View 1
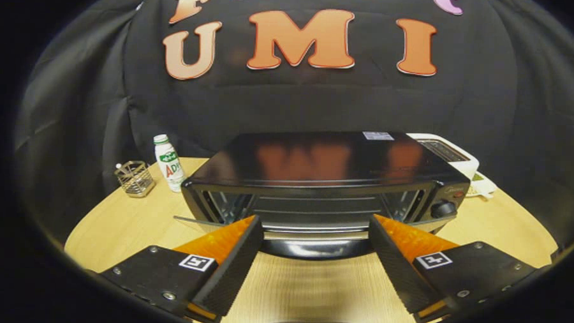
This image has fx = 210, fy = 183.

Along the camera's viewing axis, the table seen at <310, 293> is twenty-four centimetres out.
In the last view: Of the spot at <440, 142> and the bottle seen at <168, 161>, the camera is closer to the spot at <440, 142>.
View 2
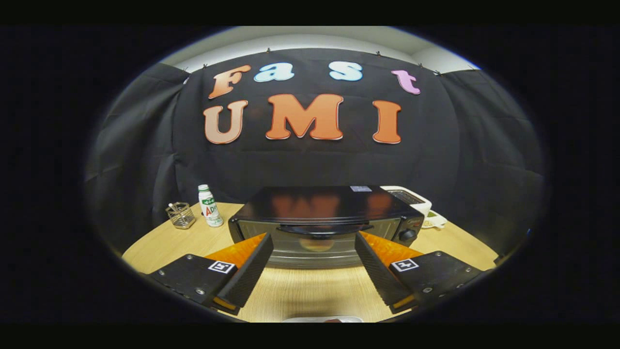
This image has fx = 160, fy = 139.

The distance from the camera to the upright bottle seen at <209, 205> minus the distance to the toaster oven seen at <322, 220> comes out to twenty-one centimetres.
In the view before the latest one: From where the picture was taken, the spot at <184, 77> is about seventy-eight centimetres away.
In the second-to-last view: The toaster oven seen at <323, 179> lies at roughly twenty-two centimetres from the camera.
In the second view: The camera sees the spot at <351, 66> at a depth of sixty-six centimetres.
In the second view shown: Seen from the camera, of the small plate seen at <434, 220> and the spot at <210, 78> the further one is the spot at <210, 78>.
